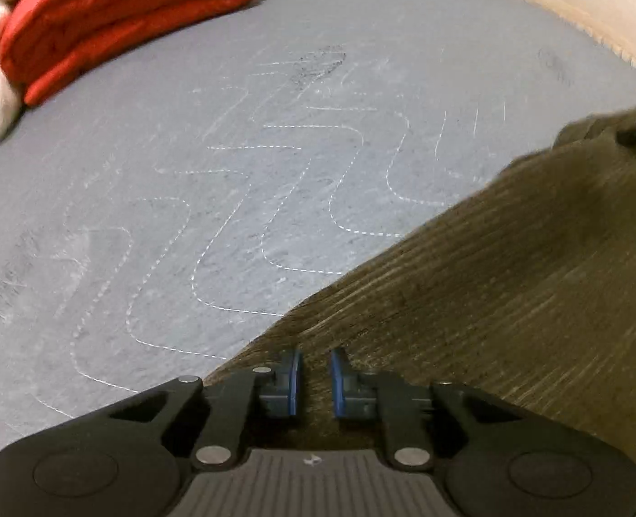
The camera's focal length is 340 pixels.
Query: hey which is further back, the spot at (x=408, y=82) or the spot at (x=305, y=146)
Result: The spot at (x=408, y=82).
Query: From the camera's viewpoint, is the spot at (x=416, y=446) closer in than the spot at (x=505, y=121)? (Y/N)
Result: Y.
Query: depth of the spot at (x=400, y=45)
Answer in inches.
Result: 17.1 inches.
Query: What's the z-distance of the spot at (x=473, y=148) from the camera? Answer in inches.
Result: 11.6 inches.
Query: The spot at (x=443, y=64) is how far from the camera? Answer in inches.
Result: 15.7 inches.
